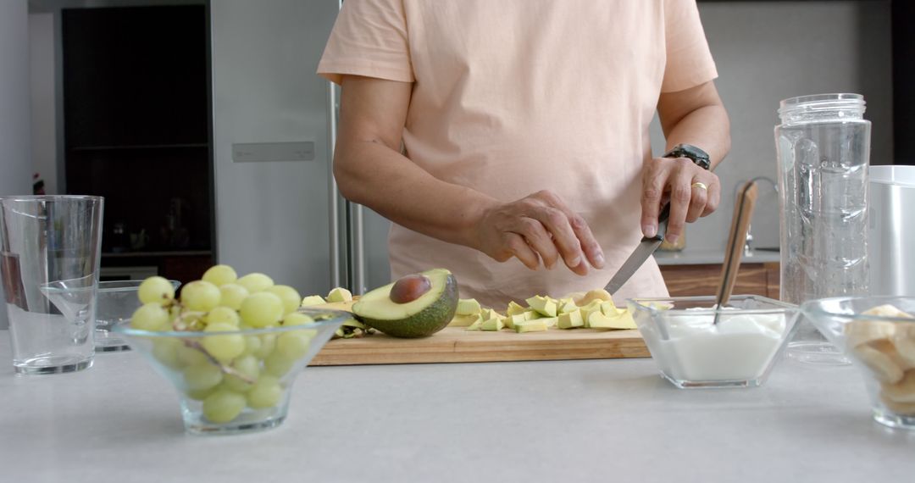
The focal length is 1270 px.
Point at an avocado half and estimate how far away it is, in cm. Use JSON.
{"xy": [412, 311], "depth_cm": 120.8}
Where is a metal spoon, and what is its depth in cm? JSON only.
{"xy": [734, 243], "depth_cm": 96.8}
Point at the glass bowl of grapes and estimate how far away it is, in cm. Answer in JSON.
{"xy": [228, 346], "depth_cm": 86.2}
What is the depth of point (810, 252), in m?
1.182
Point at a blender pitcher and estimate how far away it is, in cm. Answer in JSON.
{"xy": [823, 208], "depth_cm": 117.6}
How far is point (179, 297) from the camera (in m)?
0.912
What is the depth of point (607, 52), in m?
1.633
